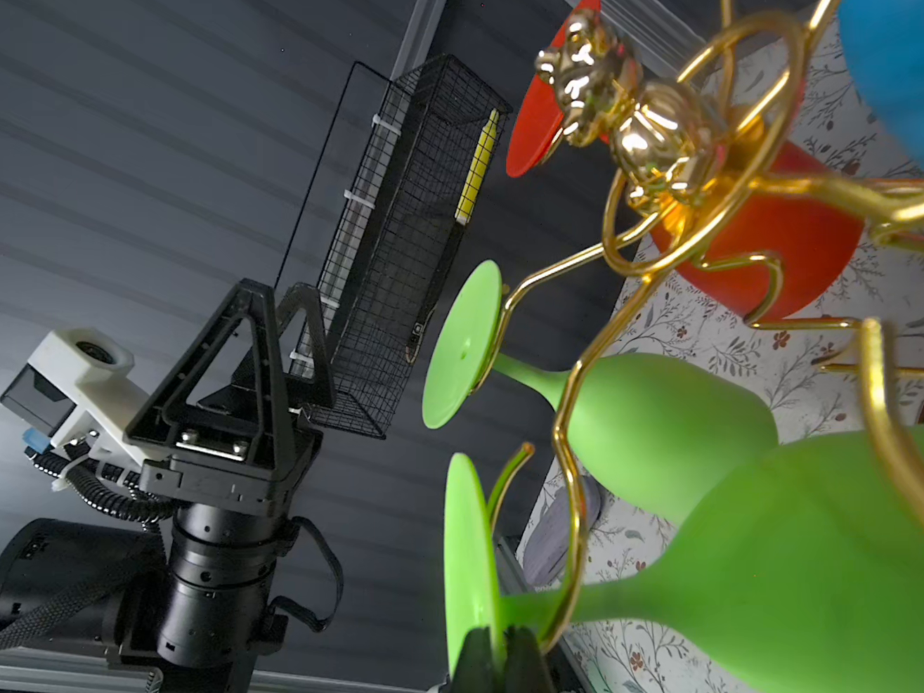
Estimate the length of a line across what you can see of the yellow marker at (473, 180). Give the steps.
Actual size: about 11.9 cm
Endpoints: (460, 223), (497, 111)
Apparent size = sqrt((497 - 460)^2 + (223 - 111)^2) = 118 px
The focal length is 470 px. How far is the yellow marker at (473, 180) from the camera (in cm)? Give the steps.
Depth = focal length * actual size / apparent size = 470 * 11.9 / 118 = 47.4 cm
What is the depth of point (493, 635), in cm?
8.5
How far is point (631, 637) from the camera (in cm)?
47.0
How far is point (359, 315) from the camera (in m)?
0.618
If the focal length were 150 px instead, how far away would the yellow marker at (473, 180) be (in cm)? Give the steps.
Depth = focal length * actual size / apparent size = 150 * 11.9 / 118 = 15.1 cm
